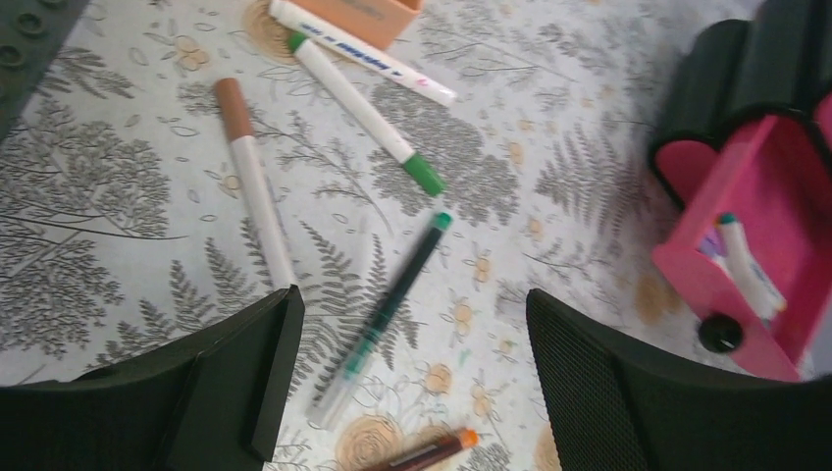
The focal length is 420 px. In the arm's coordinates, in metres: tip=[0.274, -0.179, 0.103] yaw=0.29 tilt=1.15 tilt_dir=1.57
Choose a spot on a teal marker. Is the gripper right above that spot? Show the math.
Teal marker: at (325, 411)
Spot straight below the gripper: (321, 303)
Offset right in the picture ≈ 0.001 m
Offset up in the picture ≈ -0.055 m
Picture right, in the arm's axes = (cos(yaw), sin(yaw)) = (cos(0.29), sin(0.29)) = (0.958, 0.286)
Picture up, in the arm's axes = (-sin(yaw), cos(yaw)) = (-0.286, 0.958)
Move = offset right × picture right + offset up × picture up = 0.001 × (0.958, 0.286) + (-0.055) × (-0.286, 0.958) = (0.017, -0.052) m
New position = tip + move = (0.274, -0.179) + (0.017, -0.052) = (0.291, -0.231) m
Length of the move = √(0.017² + (-0.052)²) = 0.055 m
Lined up (within 0.02 m)? 0.055 ≥ 0.02, so no
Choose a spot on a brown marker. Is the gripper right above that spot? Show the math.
Brown marker: at (448, 445)
Spot straight below the gripper: (321, 303)
Offset right in the picture ≈ 0.079 m
Offset up in the picture ≈ -0.082 m
Picture right, in the arm's axes = (cos(yaw), sin(yaw)) = (cos(0.29), sin(0.29)) = (0.958, 0.286)
Picture up, in the arm's axes = (-sin(yaw), cos(yaw)) = (-0.286, 0.958)
Move = offset right × picture right + offset up × picture up = 0.079 × (0.958, 0.286) + (-0.082) × (-0.286, 0.958) = (0.099, -0.056) m
New position = tip + move = (0.274, -0.179) + (0.099, -0.056) = (0.373, -0.235) m
Length of the move = √(0.099² + (-0.056)²) = 0.114 m
Lined up (within 0.02 m)? 0.114 ≥ 0.02, so no
